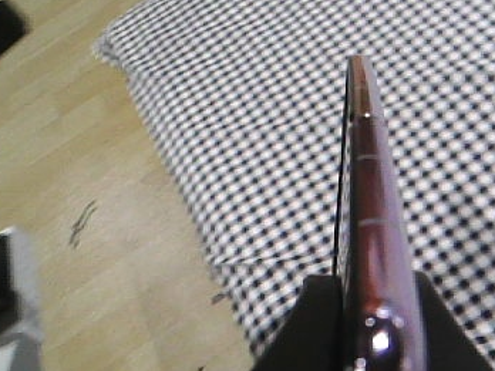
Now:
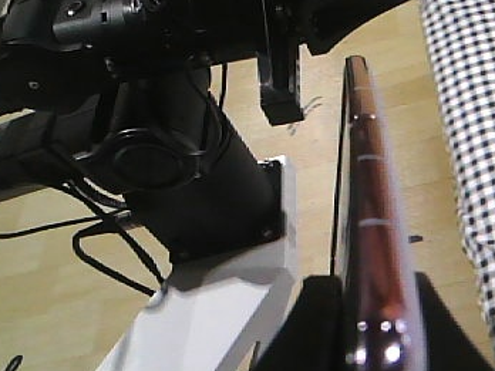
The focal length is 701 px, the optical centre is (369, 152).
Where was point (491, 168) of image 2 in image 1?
[213, 196]
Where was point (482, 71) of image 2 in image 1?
[188, 117]
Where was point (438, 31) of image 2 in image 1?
[144, 96]
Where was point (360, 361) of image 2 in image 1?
moved
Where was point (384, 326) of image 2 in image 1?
moved
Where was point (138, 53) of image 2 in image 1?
out of view
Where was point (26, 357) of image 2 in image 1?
out of view
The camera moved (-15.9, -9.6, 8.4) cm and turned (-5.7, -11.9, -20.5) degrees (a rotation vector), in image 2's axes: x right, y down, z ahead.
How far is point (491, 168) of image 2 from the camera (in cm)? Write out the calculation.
In image 1: (213, 196)
Lens distortion: small
With the camera's turn undone = (213, 196) rotated by (5.7, 11.9, 20.5) degrees = (365, 97)
Shift in x = 365 − 491 = -126 px
Pixels from centre = 365 − 369 = -4 px
Depth = (focal length × move right − pixels from centre × move ahead) ÷ shift = (701 × (-15.9) − (-4) × 8.4) ÷ (-126) = (-11145.9 − (-33.6)) ÷ (-126) = -11112.3 ÷ (-126) = 88.2 cm
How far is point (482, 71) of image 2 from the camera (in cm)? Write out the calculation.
In image 1: (188, 117)
Lens distortion: small
With the camera's turn undone = (188, 117) rotated by (5.7, 11.9, 20.5) degrees = (369, 15)
Shift in x = 369 − 482 = -113 px
Pixels from centre = 369 − 369 = 0 px
Depth = (focal length × move right − pixels from centre × move ahead) ÷ shift = (701 × (-15.9) − 0 × 8.4) ÷ (-113) = (-11145.9 − 0) ÷ (-113) = -11145.9 ÷ (-113) = 98.6 cm
